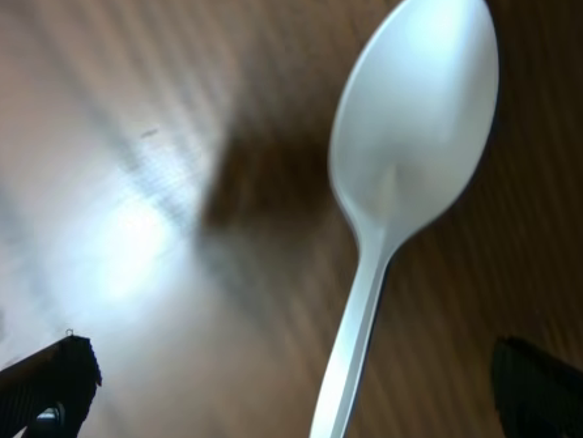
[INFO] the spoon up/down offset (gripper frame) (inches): 1.9 up
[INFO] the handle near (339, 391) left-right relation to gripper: right
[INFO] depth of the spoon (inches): 4.0
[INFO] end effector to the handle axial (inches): 1.2
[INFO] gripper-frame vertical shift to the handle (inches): 1.7 down
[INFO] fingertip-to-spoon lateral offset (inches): 1.2 to the right
